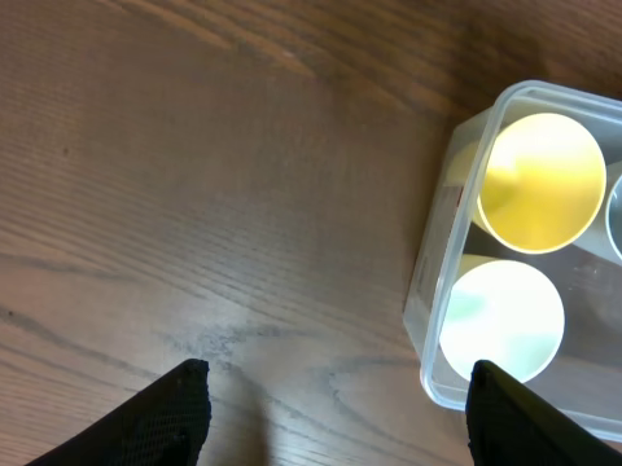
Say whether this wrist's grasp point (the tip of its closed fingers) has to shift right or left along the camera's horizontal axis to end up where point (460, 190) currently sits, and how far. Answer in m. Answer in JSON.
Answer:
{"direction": "right", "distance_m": 0.082}

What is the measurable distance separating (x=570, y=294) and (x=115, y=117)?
1.222ft

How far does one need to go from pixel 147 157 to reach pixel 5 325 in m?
0.17

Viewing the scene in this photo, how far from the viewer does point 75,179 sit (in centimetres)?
30.9

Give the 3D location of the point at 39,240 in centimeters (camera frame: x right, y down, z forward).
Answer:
(-19.7, 0.5, 31.4)

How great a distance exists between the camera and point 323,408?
1.109ft

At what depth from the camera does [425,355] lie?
0.747ft

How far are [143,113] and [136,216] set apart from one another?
7.4cm

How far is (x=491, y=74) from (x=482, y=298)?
0.17m

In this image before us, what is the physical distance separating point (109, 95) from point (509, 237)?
11.16 inches

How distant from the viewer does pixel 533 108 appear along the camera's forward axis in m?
0.22

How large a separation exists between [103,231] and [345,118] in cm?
19.5

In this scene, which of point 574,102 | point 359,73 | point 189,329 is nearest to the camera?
point 574,102

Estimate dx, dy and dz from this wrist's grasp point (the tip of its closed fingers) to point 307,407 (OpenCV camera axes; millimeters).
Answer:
(-6, 106, 242)

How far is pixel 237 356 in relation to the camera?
1.083ft

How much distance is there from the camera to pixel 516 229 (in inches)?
10.13

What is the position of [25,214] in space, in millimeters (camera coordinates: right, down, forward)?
(-205, -13, 311)

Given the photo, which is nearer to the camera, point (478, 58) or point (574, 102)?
point (574, 102)

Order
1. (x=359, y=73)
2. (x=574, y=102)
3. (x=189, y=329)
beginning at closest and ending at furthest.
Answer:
(x=574, y=102)
(x=359, y=73)
(x=189, y=329)

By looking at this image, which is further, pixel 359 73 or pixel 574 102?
pixel 359 73

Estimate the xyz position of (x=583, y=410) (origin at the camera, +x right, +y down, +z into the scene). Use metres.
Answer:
(0.232, 0.152, 0.344)

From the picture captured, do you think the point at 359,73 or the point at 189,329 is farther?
the point at 189,329

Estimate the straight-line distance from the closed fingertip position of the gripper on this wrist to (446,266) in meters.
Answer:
0.14

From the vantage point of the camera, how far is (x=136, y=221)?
1.030ft

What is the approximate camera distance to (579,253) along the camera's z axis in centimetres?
32.3

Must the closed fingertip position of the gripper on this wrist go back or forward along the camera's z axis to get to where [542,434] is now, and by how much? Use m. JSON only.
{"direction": "back", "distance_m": 0.034}

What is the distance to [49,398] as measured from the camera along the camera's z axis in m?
0.33
